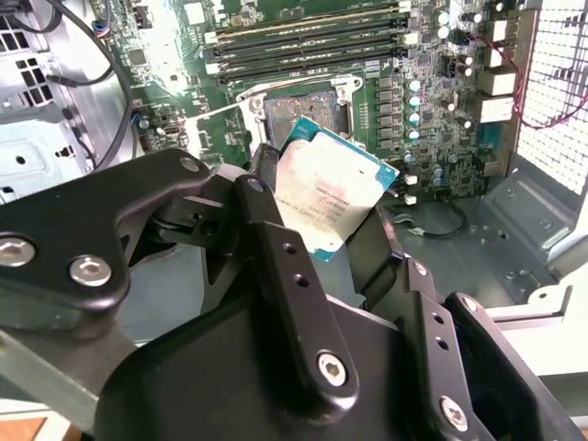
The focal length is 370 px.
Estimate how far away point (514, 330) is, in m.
0.221
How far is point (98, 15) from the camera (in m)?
0.269
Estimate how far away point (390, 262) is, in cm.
13.2
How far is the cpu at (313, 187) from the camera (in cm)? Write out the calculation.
Real size ≈ 4.3 cm
Edges: (278, 166), (364, 218)
Apparent size = √((364 - 278)² + (218 - 166)²) = 100 px
Distance from the camera = focal length · real size / apparent size = 370 · 4.3 / 100 = 15.9 cm
